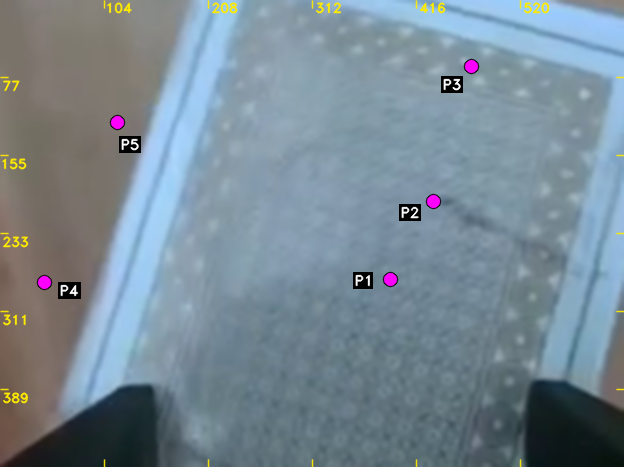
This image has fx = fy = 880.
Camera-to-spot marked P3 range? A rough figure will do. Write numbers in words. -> Twelve centimetres.
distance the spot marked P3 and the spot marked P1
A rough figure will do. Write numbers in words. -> Three centimetres.
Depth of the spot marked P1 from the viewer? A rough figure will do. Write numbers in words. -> Twelve centimetres.
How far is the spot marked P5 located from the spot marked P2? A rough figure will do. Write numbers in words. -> Five centimetres.
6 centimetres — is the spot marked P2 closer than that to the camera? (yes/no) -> No.
